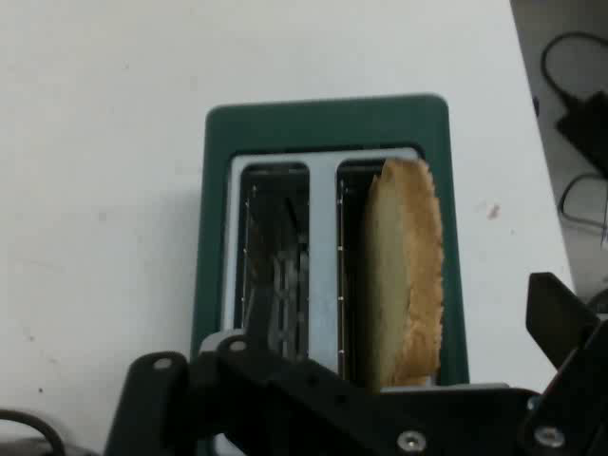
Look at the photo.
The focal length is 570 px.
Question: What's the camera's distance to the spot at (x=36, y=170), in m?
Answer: approximately 0.508 meters

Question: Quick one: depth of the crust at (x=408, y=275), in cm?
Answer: approximately 21.2 centimeters

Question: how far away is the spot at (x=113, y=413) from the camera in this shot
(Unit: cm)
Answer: approximately 42.0 centimeters

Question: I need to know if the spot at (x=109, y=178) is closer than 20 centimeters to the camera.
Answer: no

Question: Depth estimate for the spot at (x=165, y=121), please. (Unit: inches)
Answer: approximately 20.2 inches

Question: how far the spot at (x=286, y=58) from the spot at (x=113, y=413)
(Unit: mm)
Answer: approximately 331 millimeters

